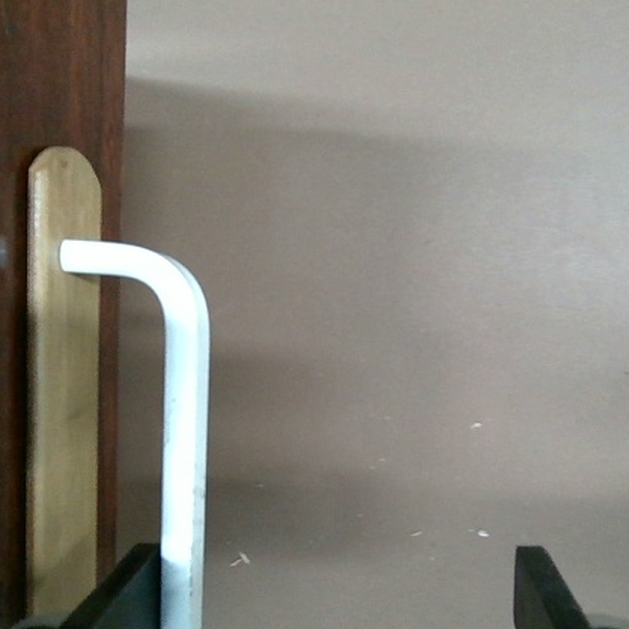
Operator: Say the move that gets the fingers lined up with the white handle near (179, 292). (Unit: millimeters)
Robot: In the plane perpendicular to the gripper's axis, the tool must move to align with the white handle near (179, 292) by 36 mm left and 79 mm up.
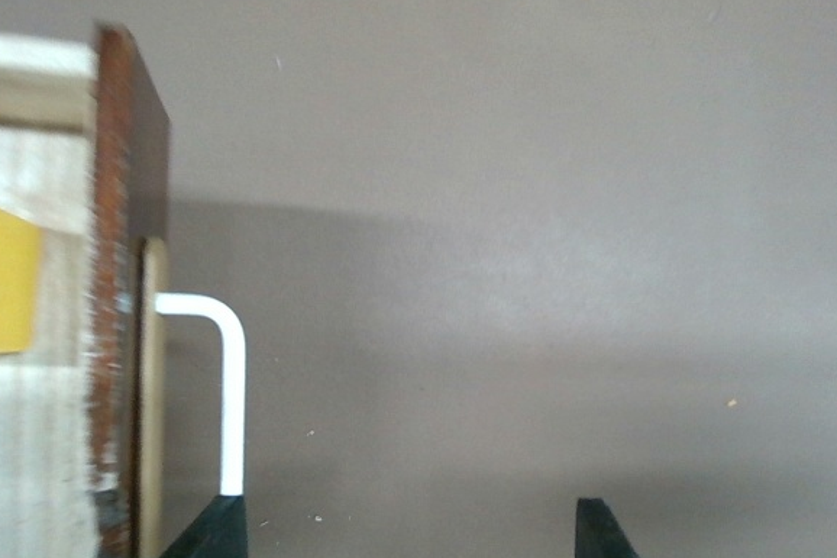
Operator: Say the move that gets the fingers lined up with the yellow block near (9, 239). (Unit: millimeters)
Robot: In the plane perpendicular to the gripper's axis, the tool must move to align with the yellow block near (9, 239) by 143 mm left and 86 mm up.
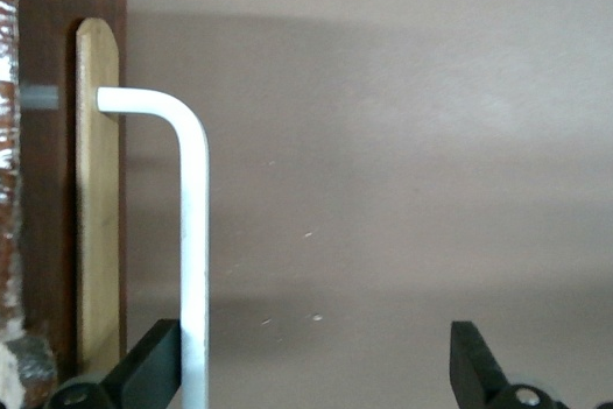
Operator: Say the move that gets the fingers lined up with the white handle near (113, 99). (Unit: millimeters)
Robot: In the plane perpendicular to the gripper's axis, the tool must move to align with the white handle near (113, 99) by 61 mm left and 87 mm up.
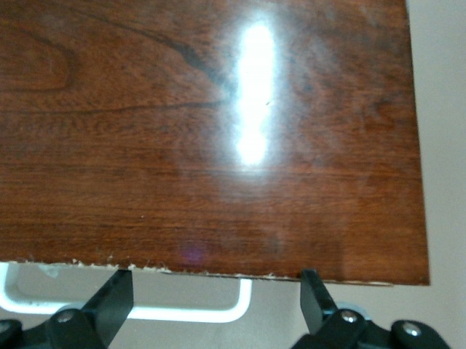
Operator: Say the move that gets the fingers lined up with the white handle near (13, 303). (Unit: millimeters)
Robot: In the plane perpendicular to the gripper's axis, the tool must move to align with the white handle near (13, 303) by 134 mm left and 22 mm down.
